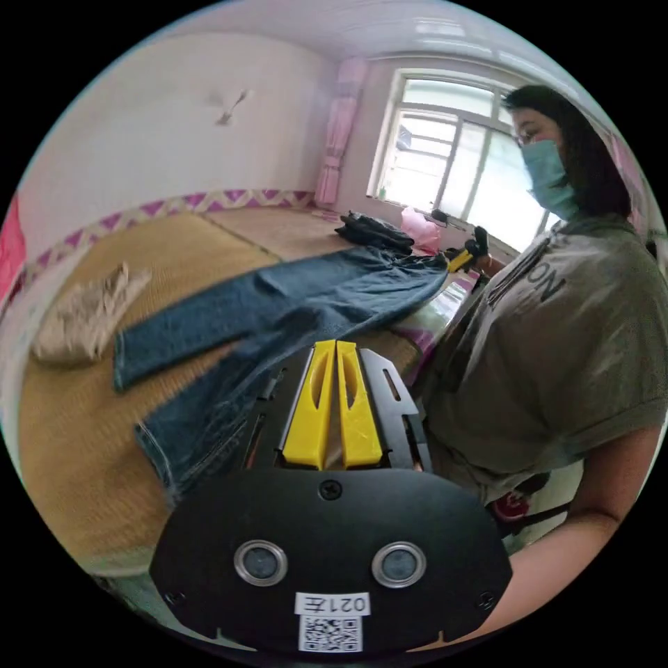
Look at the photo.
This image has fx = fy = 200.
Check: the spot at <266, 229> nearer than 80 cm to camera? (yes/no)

no

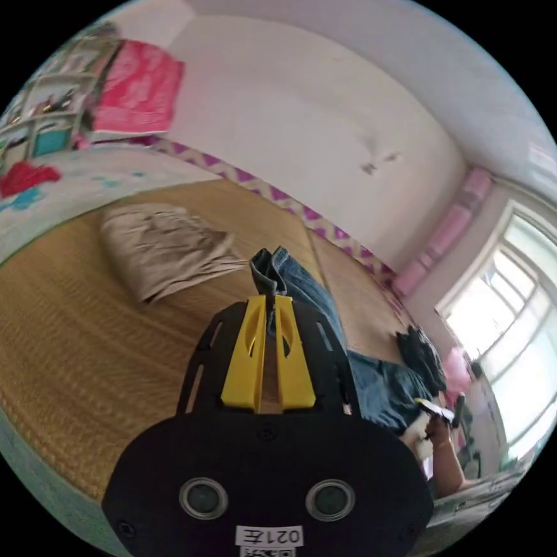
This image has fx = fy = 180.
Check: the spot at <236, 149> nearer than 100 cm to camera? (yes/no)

no

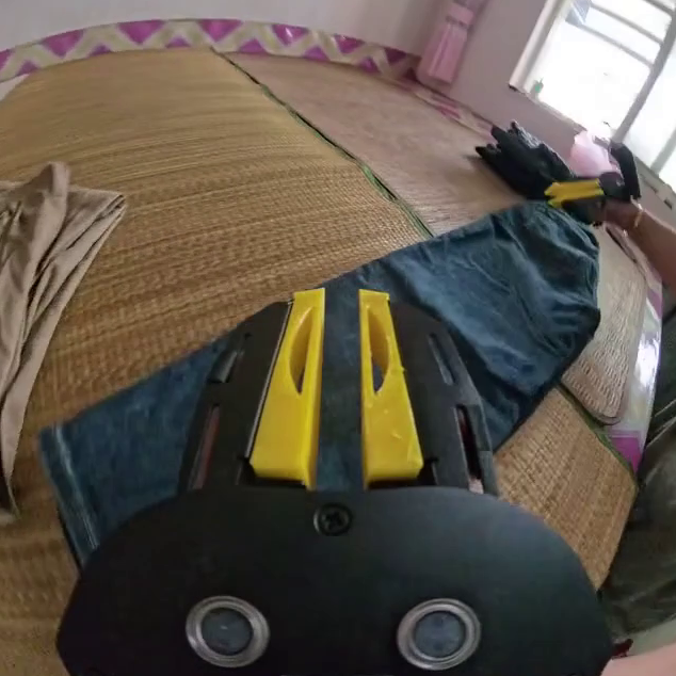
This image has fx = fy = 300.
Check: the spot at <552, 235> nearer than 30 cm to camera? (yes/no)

no

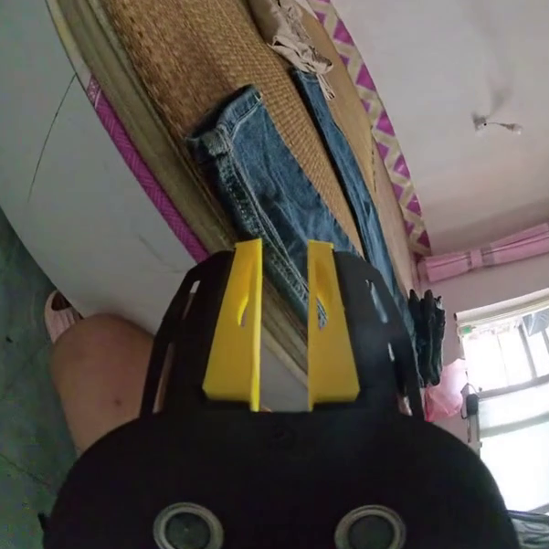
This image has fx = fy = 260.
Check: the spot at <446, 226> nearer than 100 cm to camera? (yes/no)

no

